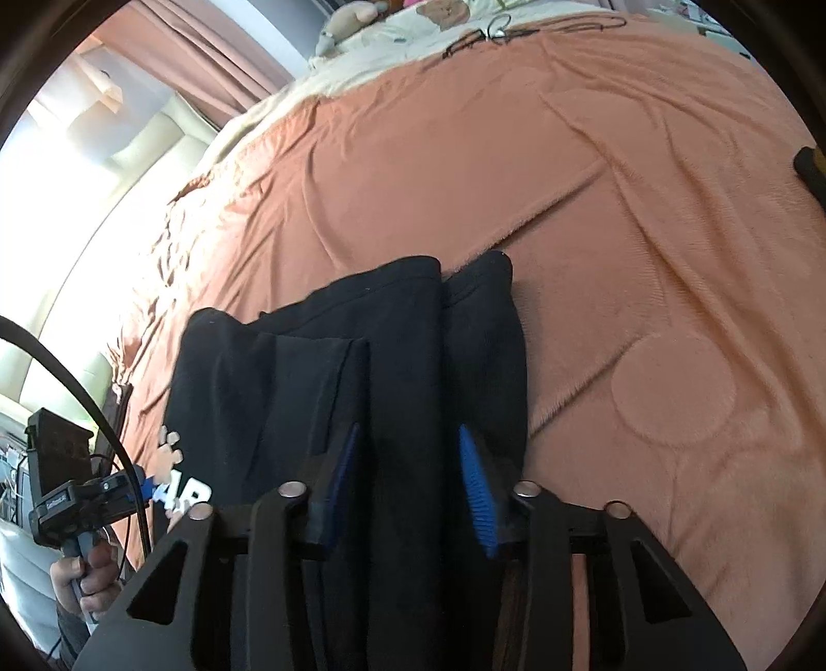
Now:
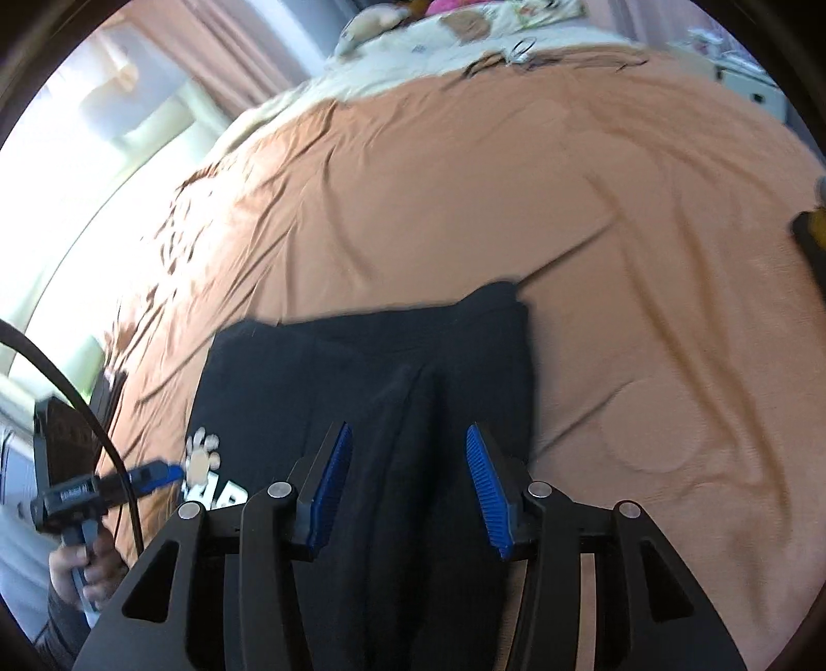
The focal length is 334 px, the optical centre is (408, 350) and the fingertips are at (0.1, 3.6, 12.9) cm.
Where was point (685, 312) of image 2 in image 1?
[696, 252]
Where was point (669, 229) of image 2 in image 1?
[667, 170]
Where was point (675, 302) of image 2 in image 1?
[683, 242]
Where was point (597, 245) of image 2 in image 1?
[589, 193]
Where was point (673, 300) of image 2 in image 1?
[681, 240]
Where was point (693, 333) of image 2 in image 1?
[708, 276]
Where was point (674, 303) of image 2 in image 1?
[683, 243]
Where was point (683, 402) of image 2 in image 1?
[706, 356]
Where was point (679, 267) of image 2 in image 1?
[682, 206]
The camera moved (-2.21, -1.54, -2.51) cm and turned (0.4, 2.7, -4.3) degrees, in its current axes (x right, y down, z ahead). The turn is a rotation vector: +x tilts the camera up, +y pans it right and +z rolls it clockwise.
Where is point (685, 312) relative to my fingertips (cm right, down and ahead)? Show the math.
Match in image 1: (696, 252)
Lens distortion: too large to triangulate
Estimated depth ≈ 15.5 cm
Right of the camera ≈ 17.6 cm
Down from the camera ≈ -2.5 cm
From the fingertips = (right, down, depth) - fingertips = (17.6, -2.5, 15.5) - (0.1, 3.6, 12.9) = (17.5, -6.1, 2.6) cm
Is that point where the fingertips would close? no
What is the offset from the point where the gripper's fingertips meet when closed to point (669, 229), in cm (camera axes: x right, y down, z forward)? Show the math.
Match in image 1: (667, 170)
Lens distortion: too large to triangulate
Estimated depth ≈ 18.2 cm
Right of the camera ≈ 19.9 cm
Down from the camera ≈ -9.2 cm
From the fingertips = (right, down, depth) - fingertips = (19.9, -9.2, 18.2) - (0.1, 3.6, 12.9) = (19.8, -12.8, 5.3) cm
Is that point where the fingertips would close? no
